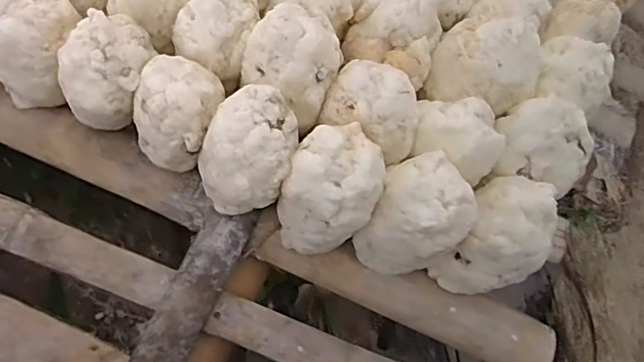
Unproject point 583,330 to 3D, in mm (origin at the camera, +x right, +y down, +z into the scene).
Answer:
(574, 328, 1149)

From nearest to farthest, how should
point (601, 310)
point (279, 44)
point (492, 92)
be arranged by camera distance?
1. point (279, 44)
2. point (492, 92)
3. point (601, 310)

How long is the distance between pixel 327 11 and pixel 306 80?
0.06 metres

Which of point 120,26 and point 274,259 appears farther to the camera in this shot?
point 274,259

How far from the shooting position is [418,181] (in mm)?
338

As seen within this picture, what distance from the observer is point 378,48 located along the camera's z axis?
1.241 feet

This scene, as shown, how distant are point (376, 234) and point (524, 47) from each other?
16.7cm

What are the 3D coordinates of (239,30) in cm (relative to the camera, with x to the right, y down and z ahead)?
(-5.8, -10.6, 36.9)

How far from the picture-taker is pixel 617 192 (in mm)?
1251

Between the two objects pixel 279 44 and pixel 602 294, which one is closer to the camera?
pixel 279 44

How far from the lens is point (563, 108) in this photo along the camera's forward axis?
36.1cm

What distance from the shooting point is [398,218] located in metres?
0.35

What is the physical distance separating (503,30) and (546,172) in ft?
0.34

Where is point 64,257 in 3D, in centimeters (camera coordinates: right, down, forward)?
(-19.3, 5.7, 39.3)

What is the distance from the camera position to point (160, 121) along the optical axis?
13.78 inches

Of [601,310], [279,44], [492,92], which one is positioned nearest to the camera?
[279,44]

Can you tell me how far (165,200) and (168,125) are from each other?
0.08 meters

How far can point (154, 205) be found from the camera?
1.344 ft

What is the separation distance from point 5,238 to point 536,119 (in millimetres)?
394

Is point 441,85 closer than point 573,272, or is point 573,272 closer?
point 441,85

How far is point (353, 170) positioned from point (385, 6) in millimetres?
128

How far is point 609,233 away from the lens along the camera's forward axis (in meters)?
1.22

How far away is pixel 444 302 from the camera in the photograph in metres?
0.40
